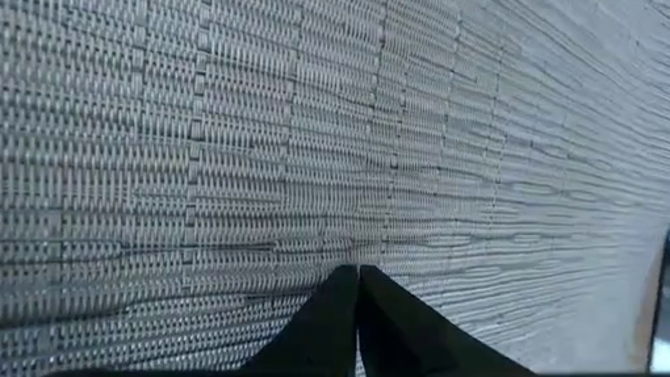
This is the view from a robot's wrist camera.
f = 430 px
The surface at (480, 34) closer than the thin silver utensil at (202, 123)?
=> I don't see a thin silver utensil.
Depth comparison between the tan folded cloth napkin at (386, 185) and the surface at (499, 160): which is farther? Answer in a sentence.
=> I don't see any tan folded cloth napkin in this image.
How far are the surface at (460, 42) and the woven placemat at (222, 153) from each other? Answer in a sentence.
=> Between the surface at (460, 42) and the woven placemat at (222, 153), the distance is 0.075m.
